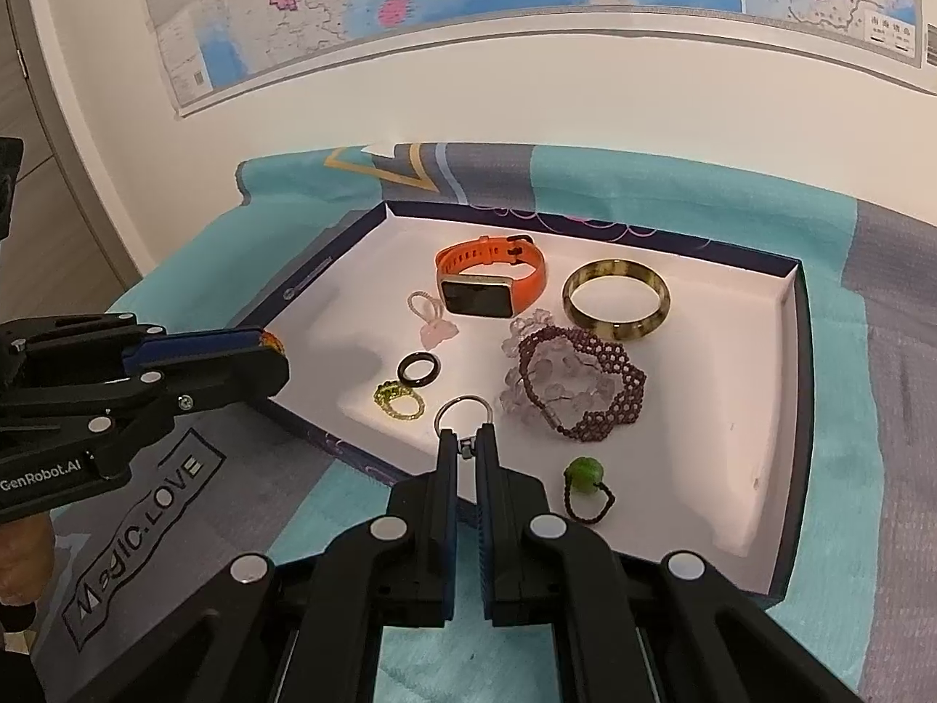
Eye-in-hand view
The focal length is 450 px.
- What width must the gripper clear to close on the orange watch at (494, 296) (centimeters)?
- 6.3 centimeters.
